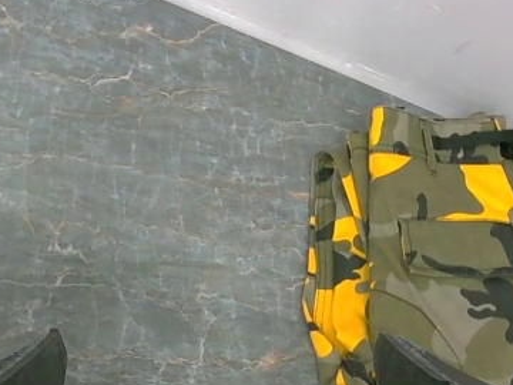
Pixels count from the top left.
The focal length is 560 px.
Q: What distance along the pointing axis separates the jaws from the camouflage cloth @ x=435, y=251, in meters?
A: About 0.270 meters along the axis.
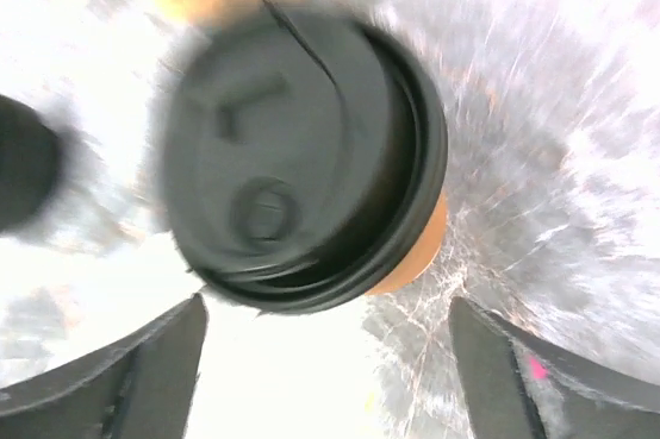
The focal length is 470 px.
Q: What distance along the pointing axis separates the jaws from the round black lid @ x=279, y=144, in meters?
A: About 0.015 meters along the axis.
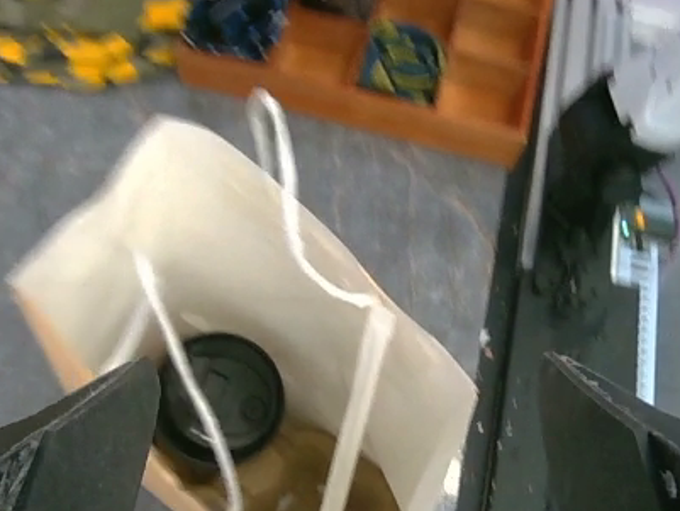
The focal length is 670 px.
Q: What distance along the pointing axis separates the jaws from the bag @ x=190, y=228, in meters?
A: About 0.183 meters along the axis.
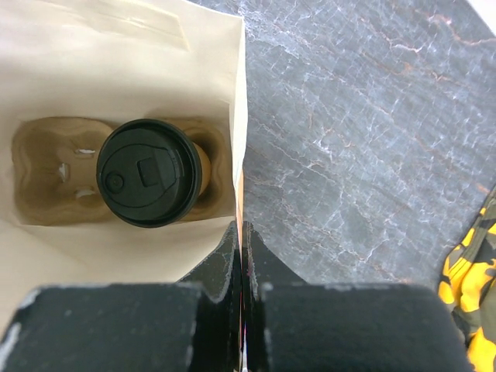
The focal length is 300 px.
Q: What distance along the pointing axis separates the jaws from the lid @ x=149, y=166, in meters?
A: About 0.077 meters along the axis.
